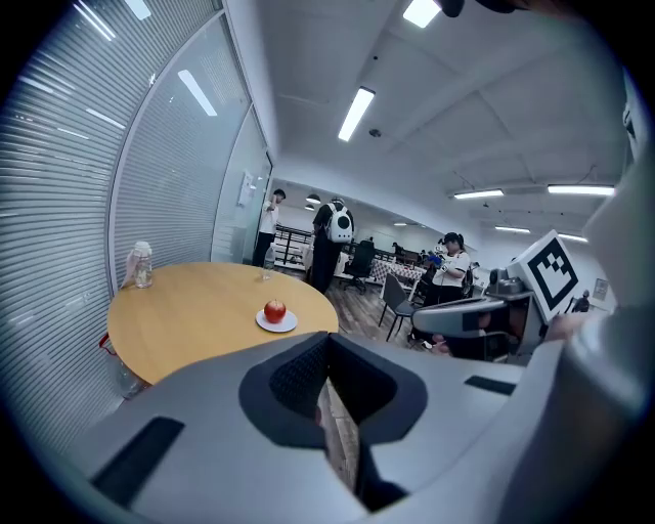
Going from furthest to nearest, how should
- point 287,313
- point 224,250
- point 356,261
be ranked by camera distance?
point 356,261 > point 224,250 > point 287,313

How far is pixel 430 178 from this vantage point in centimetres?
396.0

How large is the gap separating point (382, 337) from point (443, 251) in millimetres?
1361

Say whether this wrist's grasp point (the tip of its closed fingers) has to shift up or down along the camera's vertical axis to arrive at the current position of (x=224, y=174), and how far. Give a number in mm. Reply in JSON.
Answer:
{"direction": "up", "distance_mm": 910}

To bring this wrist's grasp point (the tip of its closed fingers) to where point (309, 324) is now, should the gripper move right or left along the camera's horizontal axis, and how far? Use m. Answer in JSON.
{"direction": "left", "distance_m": 0.078}

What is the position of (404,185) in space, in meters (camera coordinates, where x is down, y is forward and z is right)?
(-2.146, 3.898, 2.207)

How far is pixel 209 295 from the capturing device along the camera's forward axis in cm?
57.1

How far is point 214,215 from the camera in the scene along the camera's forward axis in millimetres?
1294

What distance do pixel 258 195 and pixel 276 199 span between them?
369mm

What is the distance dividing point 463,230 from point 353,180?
479.9 cm

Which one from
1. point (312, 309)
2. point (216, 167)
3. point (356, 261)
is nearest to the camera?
point (312, 309)

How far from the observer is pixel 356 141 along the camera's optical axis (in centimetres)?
327.1

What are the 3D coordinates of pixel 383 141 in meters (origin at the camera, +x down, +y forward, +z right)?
(-2.838, 3.028, 1.327)

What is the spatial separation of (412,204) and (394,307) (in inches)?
145.04

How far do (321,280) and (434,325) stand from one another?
2135 millimetres

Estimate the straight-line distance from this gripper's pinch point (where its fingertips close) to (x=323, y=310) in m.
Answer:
0.637

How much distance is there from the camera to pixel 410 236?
534.8 cm

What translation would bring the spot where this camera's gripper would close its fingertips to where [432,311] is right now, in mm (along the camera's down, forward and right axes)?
(2, 36, 107)

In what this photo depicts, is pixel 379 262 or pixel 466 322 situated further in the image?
pixel 379 262

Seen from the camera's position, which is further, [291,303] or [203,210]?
[203,210]

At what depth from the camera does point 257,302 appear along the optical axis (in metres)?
0.640

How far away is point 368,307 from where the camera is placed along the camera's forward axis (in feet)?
8.757

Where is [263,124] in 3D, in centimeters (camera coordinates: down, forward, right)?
(-192.6, 166.3, -90.1)

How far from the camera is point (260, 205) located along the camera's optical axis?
9.721ft

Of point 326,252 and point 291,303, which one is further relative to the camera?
point 326,252

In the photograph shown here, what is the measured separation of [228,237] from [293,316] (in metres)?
1.718

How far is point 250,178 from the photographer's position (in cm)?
195.4
